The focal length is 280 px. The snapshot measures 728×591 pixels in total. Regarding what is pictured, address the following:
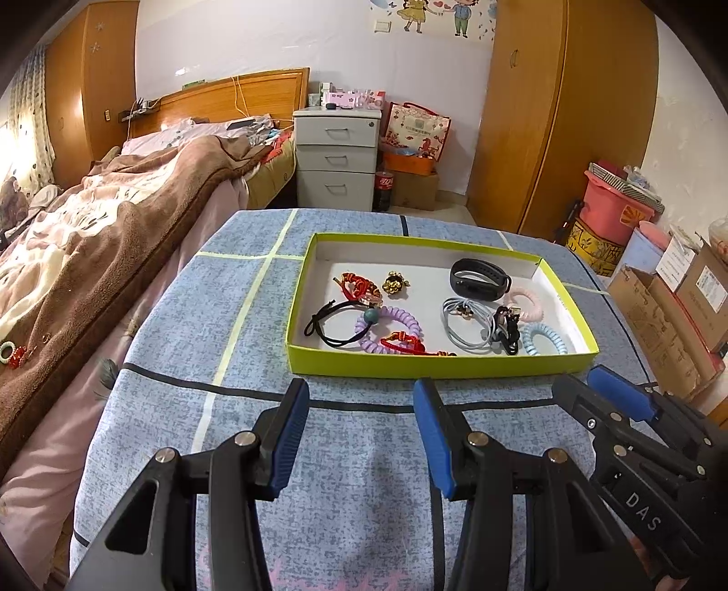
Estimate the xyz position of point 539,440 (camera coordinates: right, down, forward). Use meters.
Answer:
(0.137, 0.097, 0.166)

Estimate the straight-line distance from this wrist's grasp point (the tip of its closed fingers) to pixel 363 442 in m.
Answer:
0.061

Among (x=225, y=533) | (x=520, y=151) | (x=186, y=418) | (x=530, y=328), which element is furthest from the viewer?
(x=520, y=151)

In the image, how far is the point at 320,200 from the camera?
1.328 meters

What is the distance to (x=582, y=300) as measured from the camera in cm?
28.9

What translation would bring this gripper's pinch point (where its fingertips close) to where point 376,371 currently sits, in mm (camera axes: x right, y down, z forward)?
(12, 6, 62)

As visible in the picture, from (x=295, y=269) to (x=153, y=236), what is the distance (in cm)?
43.3

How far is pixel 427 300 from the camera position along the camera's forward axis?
264 mm

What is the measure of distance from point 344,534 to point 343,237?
26.2cm

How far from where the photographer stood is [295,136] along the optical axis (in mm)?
1069

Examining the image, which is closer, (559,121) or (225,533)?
(225,533)

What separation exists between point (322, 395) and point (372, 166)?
4.102 feet

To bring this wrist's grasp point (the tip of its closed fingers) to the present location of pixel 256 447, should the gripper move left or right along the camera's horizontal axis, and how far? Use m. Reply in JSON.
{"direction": "left", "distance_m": 0.030}

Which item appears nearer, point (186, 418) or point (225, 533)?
point (225, 533)

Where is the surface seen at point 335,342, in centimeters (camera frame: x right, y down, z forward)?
(-1.9, 2.3, 21.7)

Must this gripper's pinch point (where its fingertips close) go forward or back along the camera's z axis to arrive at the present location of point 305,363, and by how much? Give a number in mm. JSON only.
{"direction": "forward", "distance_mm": 57}

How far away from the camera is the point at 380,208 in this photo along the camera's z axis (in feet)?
4.914

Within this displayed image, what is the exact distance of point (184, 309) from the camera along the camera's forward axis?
233 millimetres

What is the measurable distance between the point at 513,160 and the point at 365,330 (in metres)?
1.205

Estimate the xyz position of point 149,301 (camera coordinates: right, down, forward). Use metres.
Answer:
(-0.390, -0.021, 0.414)

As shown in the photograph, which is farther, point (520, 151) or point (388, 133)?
point (388, 133)

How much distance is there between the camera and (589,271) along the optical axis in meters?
0.344

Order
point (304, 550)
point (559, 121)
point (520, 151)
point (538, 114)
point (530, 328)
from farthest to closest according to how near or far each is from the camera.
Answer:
point (520, 151)
point (538, 114)
point (559, 121)
point (530, 328)
point (304, 550)

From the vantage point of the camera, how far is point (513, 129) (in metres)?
0.909

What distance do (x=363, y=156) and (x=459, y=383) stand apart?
4.033ft

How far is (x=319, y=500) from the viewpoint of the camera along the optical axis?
0.138 m

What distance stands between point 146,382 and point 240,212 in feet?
0.955
